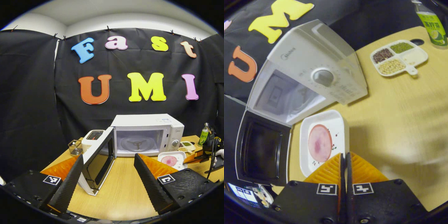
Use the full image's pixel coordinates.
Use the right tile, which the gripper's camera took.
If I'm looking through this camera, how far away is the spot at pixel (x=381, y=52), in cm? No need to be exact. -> 30 centimetres.
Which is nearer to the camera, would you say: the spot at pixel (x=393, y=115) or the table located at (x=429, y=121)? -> The table located at (x=429, y=121).
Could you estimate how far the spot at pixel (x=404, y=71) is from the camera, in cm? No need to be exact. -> 23 centimetres.
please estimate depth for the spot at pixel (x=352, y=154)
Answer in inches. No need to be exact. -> 5 inches.
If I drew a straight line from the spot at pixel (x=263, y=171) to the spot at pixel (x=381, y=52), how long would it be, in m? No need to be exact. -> 0.67 metres.
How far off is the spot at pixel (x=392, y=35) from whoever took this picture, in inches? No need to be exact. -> 12 inches.
